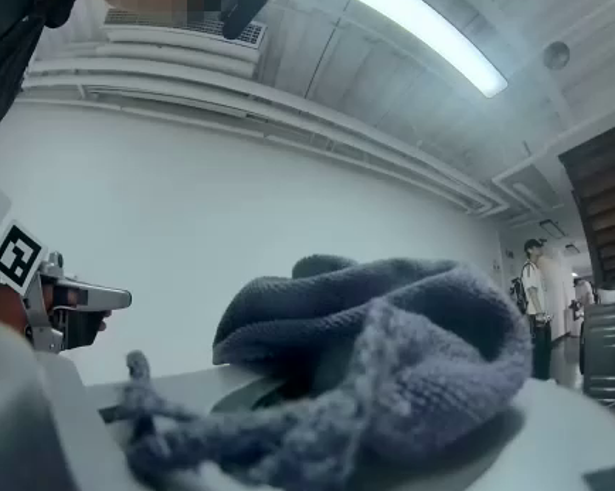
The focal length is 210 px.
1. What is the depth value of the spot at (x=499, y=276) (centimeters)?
227.7cm.
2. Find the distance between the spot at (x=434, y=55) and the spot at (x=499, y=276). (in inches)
115.9in.
